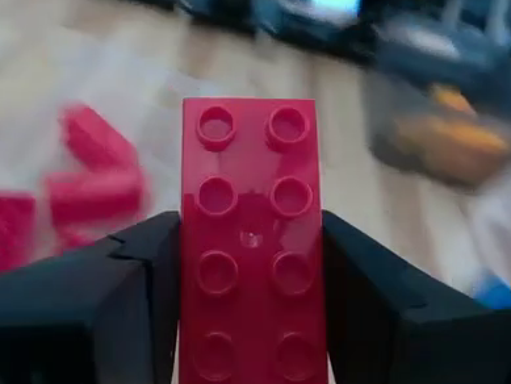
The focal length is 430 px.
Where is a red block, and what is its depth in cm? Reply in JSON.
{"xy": [254, 309], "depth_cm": 9.0}
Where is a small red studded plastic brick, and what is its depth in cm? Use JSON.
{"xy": [99, 145], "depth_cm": 29.8}
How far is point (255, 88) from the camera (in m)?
0.46
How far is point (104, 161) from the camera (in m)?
0.29
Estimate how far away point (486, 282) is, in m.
0.32
